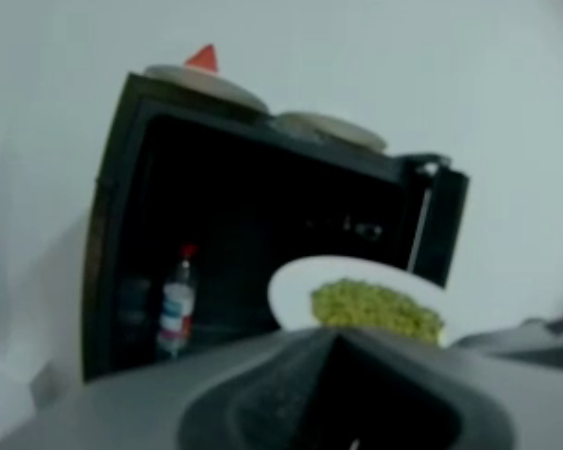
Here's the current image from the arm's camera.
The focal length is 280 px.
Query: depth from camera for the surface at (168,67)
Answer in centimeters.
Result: 23.4
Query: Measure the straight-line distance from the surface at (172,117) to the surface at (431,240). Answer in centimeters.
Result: 31.4
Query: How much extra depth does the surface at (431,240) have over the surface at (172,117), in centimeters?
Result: 4.0
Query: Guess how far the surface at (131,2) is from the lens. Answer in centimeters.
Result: 50.1
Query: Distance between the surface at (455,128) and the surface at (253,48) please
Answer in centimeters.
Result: 61.8
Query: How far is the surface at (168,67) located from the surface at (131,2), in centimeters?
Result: 50.7
